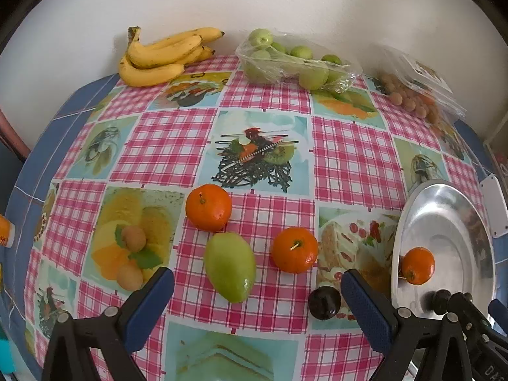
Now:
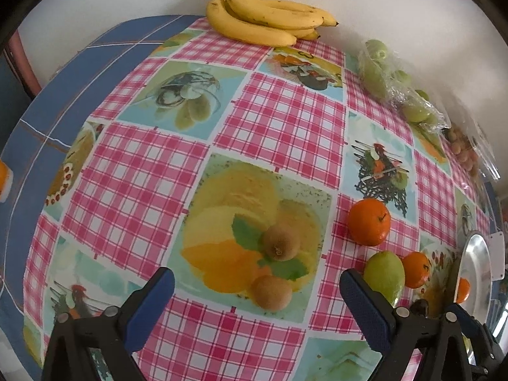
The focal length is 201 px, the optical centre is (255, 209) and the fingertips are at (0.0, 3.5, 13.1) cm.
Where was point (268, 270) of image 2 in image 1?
[134, 262]
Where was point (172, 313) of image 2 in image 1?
[88, 297]
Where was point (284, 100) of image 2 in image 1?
[160, 127]
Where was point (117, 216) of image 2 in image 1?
[65, 240]
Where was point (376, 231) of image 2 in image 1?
[200, 215]
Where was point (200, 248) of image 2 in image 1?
[99, 251]
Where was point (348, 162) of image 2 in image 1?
[207, 159]
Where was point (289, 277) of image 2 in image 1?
[148, 266]
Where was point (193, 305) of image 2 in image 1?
[96, 289]
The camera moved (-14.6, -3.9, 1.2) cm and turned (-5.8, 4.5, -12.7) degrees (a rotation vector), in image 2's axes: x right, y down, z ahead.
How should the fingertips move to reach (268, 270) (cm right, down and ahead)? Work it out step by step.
Same point in image 1: (134, 262)
Lens distortion: too large to triangulate
Estimated depth ≈ 14.4 cm
Right of the camera = (x - centre x) × depth / focal length = (268 - 255) × 14.4 / 201 = 0.9 cm
Down from the camera = (y - centre y) × depth / focal length = (270 - 209) × 14.4 / 201 = 4.4 cm
From the fingertips = (right, down, depth) - fingertips = (0.9, 4.4, 14.4) - (0.0, 3.5, 13.1) = (0.9, 0.9, 1.3) cm
Is that point where the fingertips would close? maybe
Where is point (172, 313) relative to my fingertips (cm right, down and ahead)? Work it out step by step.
Same point in image 1: (88, 297)
Lens distortion: too large to triangulate
Estimated depth ≈ 12.3 cm
Right of the camera ≈ -6.1 cm
Down from the camera ≈ 7.6 cm
From the fingertips = (right, down, depth) - fingertips = (-6.1, 7.6, 12.3) - (0.0, 3.5, 13.1) = (-6.1, 4.1, -0.8) cm
Is that point where the fingertips would close? no
